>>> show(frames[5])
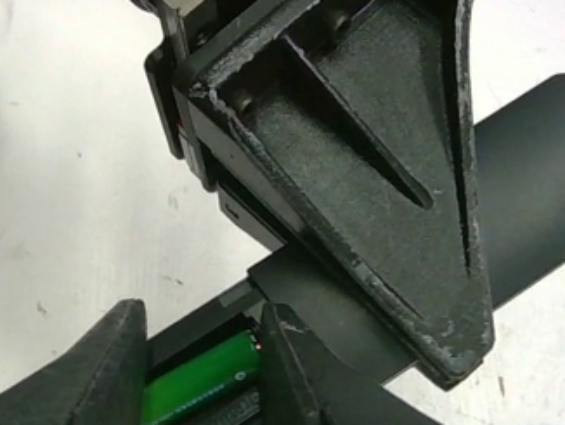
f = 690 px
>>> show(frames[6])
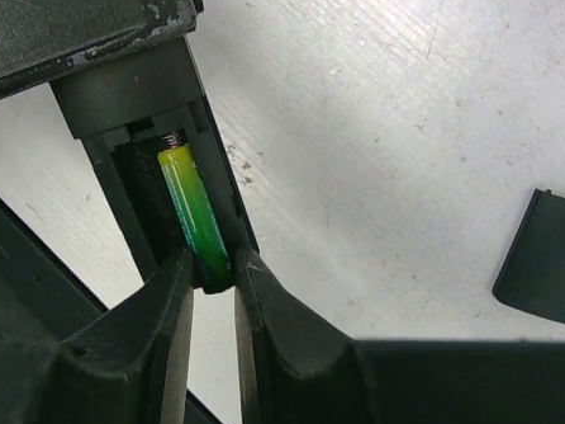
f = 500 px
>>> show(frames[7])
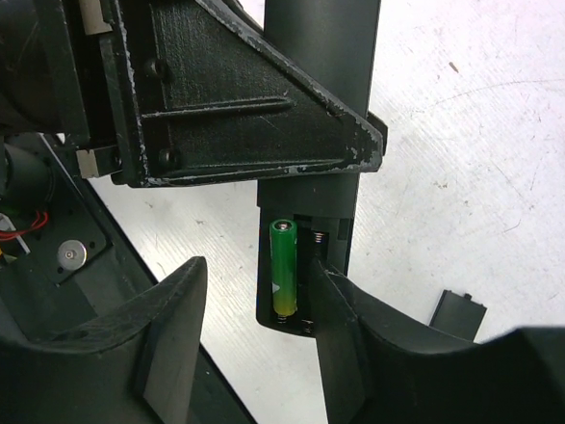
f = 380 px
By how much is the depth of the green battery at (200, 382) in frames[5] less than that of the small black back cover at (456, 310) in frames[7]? 7.3 inches
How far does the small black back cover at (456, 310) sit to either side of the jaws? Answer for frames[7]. right: 6.7 inches
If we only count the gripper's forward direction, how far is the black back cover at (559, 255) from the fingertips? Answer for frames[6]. 1.7 inches
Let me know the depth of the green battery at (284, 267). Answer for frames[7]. 5.8 inches
